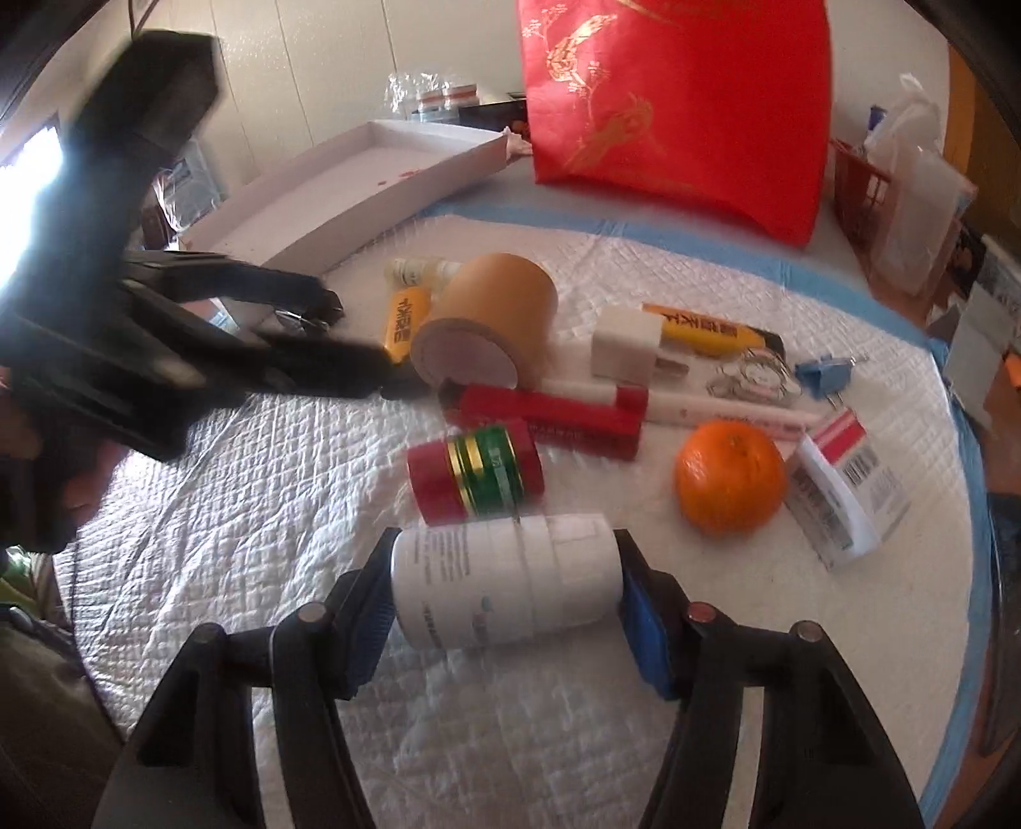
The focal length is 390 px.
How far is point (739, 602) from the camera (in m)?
0.106
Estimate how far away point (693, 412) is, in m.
0.146
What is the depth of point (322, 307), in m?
0.208
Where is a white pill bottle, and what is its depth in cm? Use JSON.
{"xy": [505, 579], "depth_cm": 9.1}
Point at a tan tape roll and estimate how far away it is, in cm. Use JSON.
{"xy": [487, 326], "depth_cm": 13.2}
